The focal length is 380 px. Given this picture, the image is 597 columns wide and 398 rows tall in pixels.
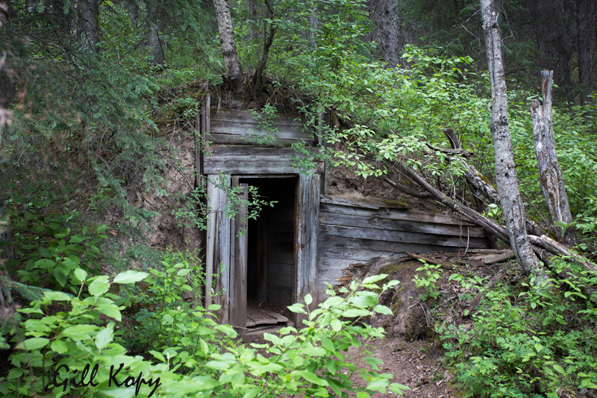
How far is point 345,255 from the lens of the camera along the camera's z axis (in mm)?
6312

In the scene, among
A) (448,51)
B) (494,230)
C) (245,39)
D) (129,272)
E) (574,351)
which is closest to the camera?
(129,272)

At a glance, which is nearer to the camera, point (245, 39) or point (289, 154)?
point (289, 154)

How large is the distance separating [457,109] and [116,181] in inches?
203

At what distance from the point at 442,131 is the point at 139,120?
4.94 metres

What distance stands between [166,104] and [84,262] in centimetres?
259

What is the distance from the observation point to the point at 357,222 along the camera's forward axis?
6.33 meters

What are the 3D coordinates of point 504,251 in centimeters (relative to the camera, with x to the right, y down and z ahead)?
(293, 74, 538)

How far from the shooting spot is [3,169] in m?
2.81

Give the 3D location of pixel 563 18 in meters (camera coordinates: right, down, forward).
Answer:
(7.59, -5.17, 10.79)

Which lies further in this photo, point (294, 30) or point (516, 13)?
point (516, 13)

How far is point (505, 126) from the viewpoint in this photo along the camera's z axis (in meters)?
4.41

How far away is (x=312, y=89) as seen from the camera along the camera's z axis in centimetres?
550

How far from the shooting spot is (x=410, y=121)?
19.3ft

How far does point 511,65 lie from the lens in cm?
987

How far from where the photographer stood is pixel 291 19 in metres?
5.82

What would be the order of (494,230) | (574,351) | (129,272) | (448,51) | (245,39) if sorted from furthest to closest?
(448,51), (245,39), (494,230), (574,351), (129,272)

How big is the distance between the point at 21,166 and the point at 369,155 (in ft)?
15.8

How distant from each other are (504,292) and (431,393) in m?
1.42

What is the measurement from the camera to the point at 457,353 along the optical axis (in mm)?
3895

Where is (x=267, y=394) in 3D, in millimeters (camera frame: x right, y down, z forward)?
(-123, 778, 1499)

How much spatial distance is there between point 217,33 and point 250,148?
13.6 feet
